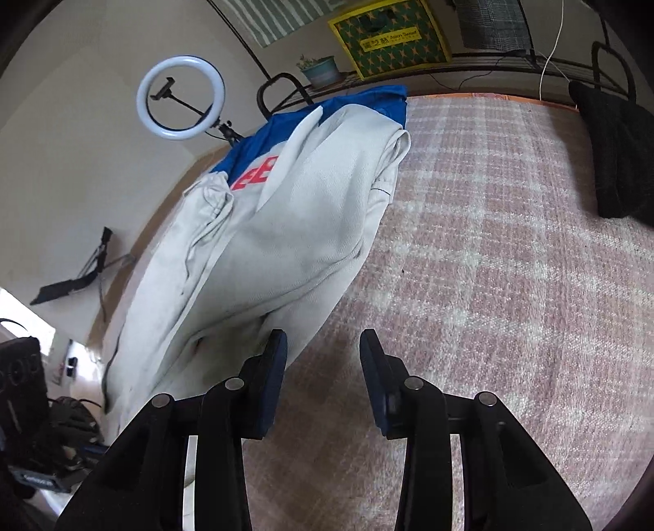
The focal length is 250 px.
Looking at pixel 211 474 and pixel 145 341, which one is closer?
pixel 211 474

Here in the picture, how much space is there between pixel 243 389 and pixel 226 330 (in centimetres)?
10.9

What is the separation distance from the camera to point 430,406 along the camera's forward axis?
0.065 metres

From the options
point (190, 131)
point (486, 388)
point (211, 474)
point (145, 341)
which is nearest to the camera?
point (211, 474)

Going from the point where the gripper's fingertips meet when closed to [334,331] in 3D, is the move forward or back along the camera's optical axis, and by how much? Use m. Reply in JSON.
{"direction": "forward", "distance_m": 0.029}

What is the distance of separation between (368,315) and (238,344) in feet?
0.319

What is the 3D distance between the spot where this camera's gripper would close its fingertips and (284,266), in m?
0.055

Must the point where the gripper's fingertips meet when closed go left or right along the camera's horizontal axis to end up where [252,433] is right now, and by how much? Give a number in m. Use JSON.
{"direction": "left", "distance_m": 0.023}

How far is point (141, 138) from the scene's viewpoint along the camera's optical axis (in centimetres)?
176.7

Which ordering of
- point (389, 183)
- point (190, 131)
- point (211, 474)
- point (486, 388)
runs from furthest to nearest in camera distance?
point (190, 131) → point (389, 183) → point (486, 388) → point (211, 474)

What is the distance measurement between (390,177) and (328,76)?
91.1 cm

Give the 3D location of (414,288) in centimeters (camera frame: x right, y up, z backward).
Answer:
(5.7, -1.1, -14.8)

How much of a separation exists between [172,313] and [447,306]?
26.7cm

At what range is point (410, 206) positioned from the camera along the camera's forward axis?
0.183 meters

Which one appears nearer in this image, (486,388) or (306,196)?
(486,388)

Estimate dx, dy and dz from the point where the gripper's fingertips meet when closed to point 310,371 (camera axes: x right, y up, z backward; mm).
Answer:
(-8, -27, -21)

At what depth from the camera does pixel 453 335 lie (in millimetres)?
121

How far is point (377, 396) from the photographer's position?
0.081m

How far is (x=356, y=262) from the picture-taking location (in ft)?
0.566

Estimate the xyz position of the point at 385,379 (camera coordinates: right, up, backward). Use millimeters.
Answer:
(23, -39, -82)

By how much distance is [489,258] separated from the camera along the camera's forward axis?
0.132m

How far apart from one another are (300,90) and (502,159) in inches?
47.50

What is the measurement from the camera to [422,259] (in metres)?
0.156

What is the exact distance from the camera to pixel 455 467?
82mm

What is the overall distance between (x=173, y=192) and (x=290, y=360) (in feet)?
8.502

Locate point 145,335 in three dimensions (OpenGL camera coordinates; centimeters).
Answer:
(-22.0, -8.1, -24.9)
